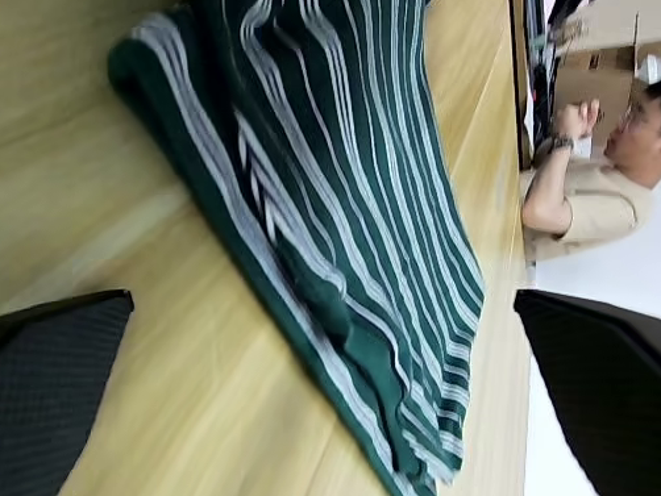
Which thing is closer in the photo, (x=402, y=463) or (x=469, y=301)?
(x=402, y=463)

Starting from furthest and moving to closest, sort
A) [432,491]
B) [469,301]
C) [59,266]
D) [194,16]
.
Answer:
[469,301], [432,491], [194,16], [59,266]

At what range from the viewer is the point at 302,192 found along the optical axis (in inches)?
6.02

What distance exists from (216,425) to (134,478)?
1.06 inches

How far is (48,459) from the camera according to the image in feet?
0.214

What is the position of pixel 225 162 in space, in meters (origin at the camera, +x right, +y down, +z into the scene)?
(-0.032, -0.026, 0.123)

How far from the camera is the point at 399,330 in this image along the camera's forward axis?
0.741ft

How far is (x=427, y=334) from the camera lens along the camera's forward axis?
0.872ft

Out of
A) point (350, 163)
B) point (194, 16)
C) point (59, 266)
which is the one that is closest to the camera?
point (59, 266)

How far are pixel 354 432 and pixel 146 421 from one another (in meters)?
0.111

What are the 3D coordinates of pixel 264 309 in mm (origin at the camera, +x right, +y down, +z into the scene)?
(-24, 22, 141)

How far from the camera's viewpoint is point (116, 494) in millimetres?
93

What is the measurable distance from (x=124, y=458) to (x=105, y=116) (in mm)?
83

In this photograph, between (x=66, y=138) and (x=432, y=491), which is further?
(x=432, y=491)

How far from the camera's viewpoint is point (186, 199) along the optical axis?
11.5 centimetres

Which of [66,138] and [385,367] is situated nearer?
[66,138]

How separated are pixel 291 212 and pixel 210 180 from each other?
37mm

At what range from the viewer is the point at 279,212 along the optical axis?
0.142 m

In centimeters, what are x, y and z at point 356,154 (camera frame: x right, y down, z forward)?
(1.2, -4.4, 18.9)

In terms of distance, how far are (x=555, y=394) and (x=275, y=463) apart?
3.92 inches

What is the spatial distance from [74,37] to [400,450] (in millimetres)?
225

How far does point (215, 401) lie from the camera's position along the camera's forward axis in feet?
0.395

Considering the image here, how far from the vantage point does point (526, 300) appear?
91 mm
